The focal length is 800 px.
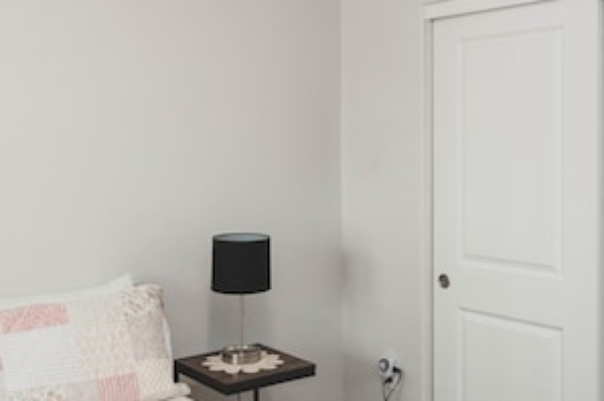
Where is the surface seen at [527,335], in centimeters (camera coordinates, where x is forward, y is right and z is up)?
(296, 83, -49)

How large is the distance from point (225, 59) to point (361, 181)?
82 centimetres

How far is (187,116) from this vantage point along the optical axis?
10.4 feet

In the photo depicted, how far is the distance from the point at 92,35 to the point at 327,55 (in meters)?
1.12

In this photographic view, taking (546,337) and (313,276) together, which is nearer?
(546,337)

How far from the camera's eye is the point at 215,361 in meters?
3.06

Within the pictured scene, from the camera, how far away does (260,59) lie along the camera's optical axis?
3.37m

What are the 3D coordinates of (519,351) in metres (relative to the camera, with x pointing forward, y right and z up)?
(2.99, 0.80, -0.56)

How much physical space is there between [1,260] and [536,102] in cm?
194

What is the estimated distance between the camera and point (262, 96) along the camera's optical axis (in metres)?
3.38

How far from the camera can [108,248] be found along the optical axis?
9.74 feet

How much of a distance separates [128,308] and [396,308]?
1231 mm

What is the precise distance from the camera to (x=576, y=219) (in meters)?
2.77

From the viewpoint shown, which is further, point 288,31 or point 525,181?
point 288,31

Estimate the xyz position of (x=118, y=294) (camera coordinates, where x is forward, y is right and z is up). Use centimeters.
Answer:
(277, -63, -32)

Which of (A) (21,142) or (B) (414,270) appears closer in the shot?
(A) (21,142)

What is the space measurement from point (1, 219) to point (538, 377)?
197 cm

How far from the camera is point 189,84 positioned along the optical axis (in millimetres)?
3155

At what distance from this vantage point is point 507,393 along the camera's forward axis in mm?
3042

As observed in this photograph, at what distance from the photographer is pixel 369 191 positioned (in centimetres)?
354

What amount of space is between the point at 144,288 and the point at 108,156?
0.51m
